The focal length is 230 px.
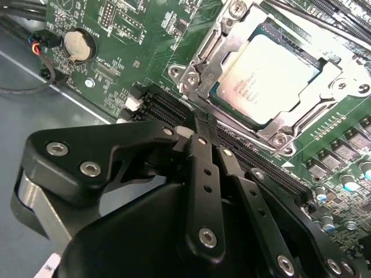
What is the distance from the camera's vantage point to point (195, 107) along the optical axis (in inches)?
6.26

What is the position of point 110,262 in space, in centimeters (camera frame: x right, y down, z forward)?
(-1.7, 2.9, 5.2)

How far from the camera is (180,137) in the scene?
12.1cm

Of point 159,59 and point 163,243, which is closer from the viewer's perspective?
point 163,243

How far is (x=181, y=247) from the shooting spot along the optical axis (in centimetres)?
6.1

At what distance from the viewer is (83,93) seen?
0.18 meters

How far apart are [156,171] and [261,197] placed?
0.05m

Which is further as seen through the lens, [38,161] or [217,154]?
[217,154]

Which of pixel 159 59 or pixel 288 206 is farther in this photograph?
pixel 159 59

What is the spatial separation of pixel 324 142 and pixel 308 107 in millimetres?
31

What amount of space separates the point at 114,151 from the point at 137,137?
0.01 m

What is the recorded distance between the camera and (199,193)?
7.8 cm

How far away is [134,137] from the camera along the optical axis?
94mm

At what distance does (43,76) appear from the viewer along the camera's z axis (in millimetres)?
173

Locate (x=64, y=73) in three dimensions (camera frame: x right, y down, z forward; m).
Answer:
(-0.094, -0.050, 0.178)

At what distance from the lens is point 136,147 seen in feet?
0.30

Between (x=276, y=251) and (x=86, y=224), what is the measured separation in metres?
0.06
